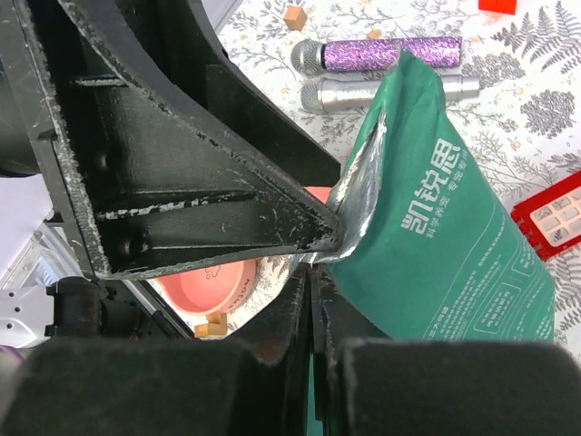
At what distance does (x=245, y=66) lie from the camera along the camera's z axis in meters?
0.667

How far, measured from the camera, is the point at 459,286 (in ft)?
0.553

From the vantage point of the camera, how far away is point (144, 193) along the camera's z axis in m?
0.133

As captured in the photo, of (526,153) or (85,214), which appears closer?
(85,214)

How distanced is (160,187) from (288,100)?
0.507 meters

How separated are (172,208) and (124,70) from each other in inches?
1.67

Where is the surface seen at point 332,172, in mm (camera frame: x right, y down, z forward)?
(21, -23, 195)

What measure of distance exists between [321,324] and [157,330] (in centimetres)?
54.6

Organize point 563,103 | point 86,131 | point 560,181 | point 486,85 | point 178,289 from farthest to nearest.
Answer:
1. point 178,289
2. point 486,85
3. point 563,103
4. point 560,181
5. point 86,131

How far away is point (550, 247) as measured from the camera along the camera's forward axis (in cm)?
39.5

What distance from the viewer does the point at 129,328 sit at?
57.2 cm

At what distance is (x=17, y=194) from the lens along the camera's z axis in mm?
717

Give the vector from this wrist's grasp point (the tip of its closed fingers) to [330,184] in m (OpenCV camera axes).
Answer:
(0.012, -0.037, 0.049)

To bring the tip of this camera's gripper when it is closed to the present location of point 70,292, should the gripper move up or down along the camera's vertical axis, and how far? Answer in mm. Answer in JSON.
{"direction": "down", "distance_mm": 71}

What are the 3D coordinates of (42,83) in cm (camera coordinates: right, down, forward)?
(-6.5, -3.5, 10.6)

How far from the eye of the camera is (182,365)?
33 mm

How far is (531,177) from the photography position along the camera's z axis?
432mm

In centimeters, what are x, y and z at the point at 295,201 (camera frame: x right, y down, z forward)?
(0.2, -0.6, 13.0)

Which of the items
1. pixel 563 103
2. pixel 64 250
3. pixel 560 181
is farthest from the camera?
pixel 64 250

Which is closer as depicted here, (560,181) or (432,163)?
(432,163)

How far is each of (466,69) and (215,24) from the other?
46.1 cm

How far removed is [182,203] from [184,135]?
21 mm

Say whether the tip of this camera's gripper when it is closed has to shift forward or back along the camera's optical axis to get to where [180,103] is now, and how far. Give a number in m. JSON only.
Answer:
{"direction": "back", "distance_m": 0.031}

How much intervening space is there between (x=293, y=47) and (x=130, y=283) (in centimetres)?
43.8

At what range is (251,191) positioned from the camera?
5.11 inches

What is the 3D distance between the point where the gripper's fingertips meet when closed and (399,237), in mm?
36

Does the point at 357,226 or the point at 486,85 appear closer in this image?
the point at 357,226
